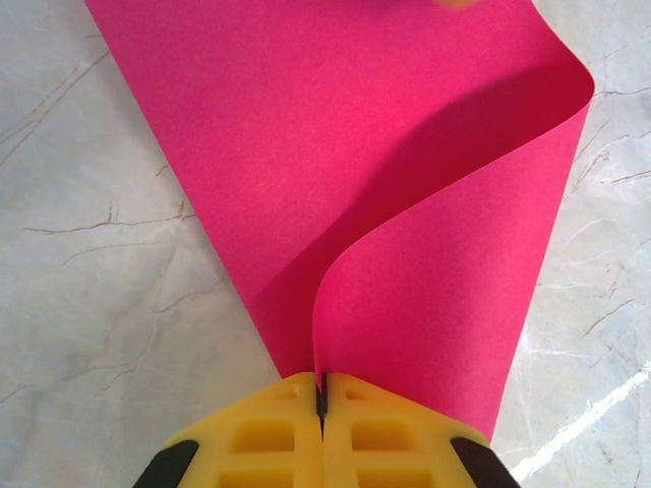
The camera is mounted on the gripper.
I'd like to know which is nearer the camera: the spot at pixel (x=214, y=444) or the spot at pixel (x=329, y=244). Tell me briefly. Should be the spot at pixel (x=214, y=444).
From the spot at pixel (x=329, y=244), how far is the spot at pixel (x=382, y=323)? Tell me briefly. roughly 0.021 m
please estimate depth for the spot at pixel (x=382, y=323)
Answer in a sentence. It's 0.089 m away.
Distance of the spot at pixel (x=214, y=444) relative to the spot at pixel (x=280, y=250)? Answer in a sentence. I get 0.040 m.
